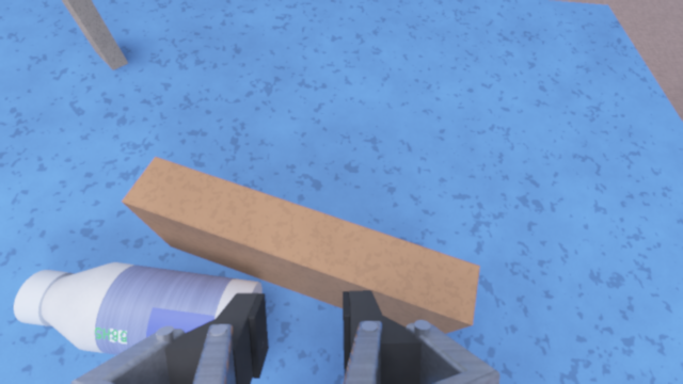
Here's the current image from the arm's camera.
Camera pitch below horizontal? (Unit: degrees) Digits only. 61
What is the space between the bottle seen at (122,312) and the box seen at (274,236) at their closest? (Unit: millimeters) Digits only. 7
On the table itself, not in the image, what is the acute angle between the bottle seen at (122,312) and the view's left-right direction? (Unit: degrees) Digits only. 7
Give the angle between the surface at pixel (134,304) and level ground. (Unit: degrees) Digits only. 1
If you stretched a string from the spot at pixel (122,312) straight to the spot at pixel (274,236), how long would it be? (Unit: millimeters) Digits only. 88
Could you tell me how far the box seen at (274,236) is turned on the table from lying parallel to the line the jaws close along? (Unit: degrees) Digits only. 19
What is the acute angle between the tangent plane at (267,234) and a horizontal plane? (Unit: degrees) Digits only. 0
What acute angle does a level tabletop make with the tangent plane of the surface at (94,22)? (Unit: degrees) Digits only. 90
